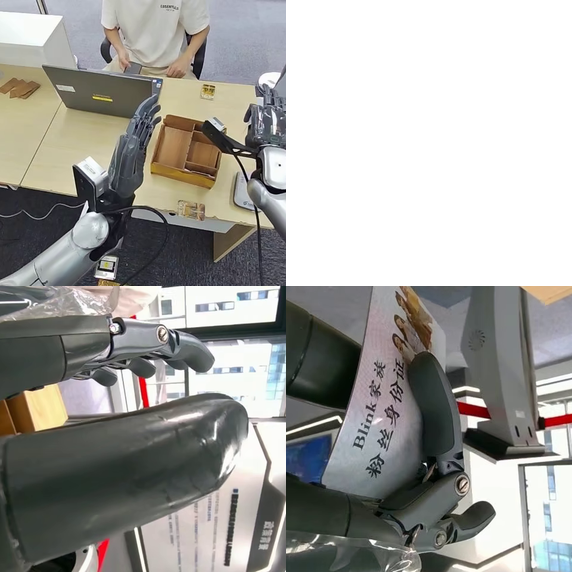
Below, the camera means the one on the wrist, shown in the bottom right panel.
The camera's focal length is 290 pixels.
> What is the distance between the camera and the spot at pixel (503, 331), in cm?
About 125.3 centimeters.
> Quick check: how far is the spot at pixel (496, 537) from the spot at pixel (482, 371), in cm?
The distance is about 263.1 centimeters.
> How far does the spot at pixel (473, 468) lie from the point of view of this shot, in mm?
Close to 3217 millimeters.
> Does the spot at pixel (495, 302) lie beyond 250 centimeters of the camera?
No
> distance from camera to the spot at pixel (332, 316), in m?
Maybe 2.204 meters.
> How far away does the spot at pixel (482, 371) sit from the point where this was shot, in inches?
Around 49.4 inches.
